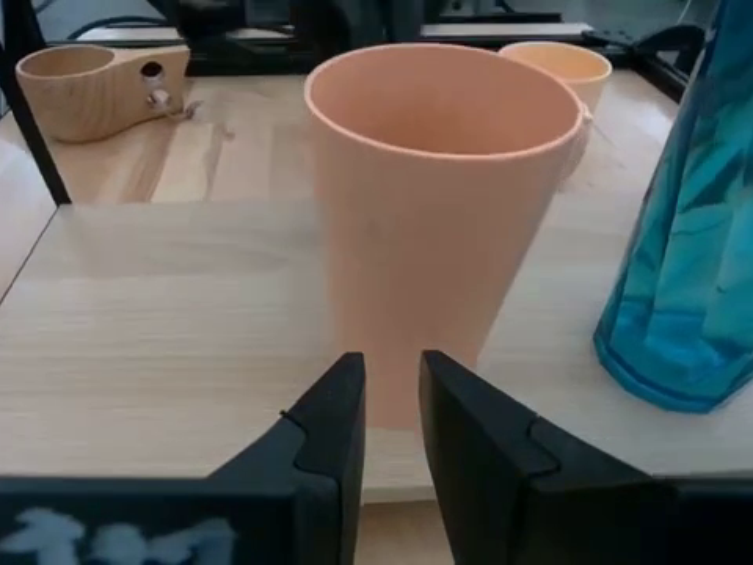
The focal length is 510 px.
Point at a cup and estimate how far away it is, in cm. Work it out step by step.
Position in the image: (449, 126)
Edge pixels: (437, 44), (474, 367)
Size in pixels = √((474 − 437)² + (367 − 44)²) = 325 px
Real size ≈ 11.4 cm
Depth = focal length × real size / size in pixels = 510 × 11.4 / 325 = 17.9 cm
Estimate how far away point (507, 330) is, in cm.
25.0
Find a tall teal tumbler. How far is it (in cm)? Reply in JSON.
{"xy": [727, 289], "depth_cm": 17.3}
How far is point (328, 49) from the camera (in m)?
0.226
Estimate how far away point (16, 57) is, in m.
0.548
